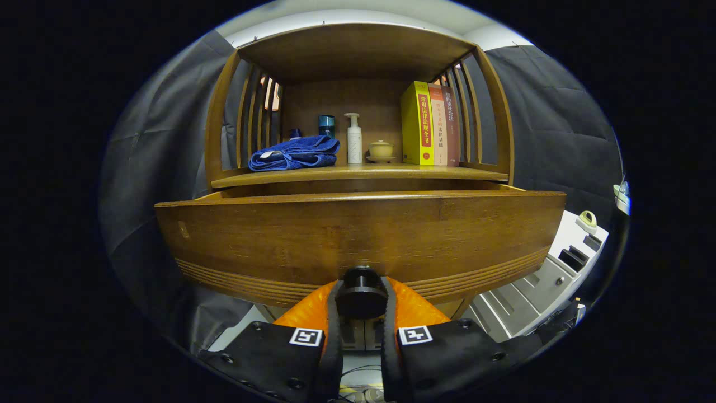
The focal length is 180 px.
Determine whether pixel (450, 111) is located at a distance greater than 7.4in from the camera. Write 1 for yes and 0 for no. 1
Determine whether pixel (347, 301) is located at a distance greater than 9.6in from the camera. Write 1 for yes and 0 for no. 0
Determine whether pixel (483, 236) is located at a distance greater than 3in from the camera. Write 1 for yes and 0 for no. 1
Determine whether the wooden drawer at (358, 235) is located at a distance greater than 3in from the camera. Write 1 for yes and 0 for no. 1
